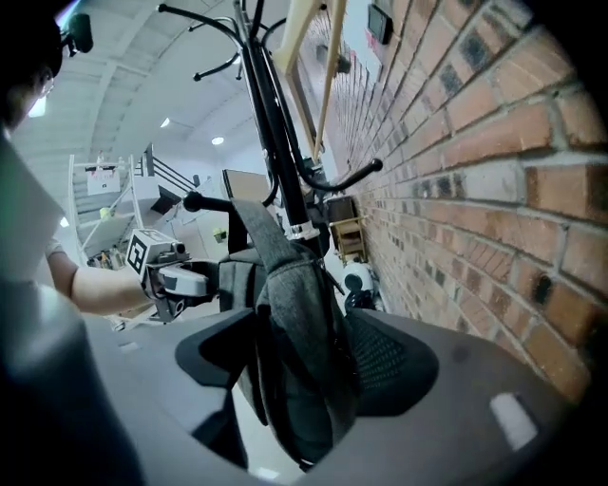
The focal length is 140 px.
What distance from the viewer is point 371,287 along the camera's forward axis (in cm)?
120.7

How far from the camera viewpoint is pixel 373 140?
57.9 centimetres

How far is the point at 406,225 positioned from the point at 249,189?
6.762 feet

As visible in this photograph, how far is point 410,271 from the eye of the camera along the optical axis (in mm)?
519

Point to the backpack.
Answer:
[295,322]

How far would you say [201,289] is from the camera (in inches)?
5.26

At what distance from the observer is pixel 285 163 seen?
180 millimetres

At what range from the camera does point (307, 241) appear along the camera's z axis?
0.676ft

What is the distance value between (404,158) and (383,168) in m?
0.241

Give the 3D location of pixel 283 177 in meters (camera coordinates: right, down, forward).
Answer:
(-0.029, -0.087, 0.185)

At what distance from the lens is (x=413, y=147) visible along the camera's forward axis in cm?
29.8

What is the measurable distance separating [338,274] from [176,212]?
3.056m

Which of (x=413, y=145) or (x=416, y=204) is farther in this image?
(x=416, y=204)

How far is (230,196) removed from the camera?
1.677 m

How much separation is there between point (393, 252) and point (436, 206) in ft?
1.632

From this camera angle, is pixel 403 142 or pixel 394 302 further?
pixel 394 302

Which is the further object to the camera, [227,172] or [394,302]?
[227,172]

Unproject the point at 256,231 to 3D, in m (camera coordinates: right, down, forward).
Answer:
(-0.039, -0.008, 0.110)
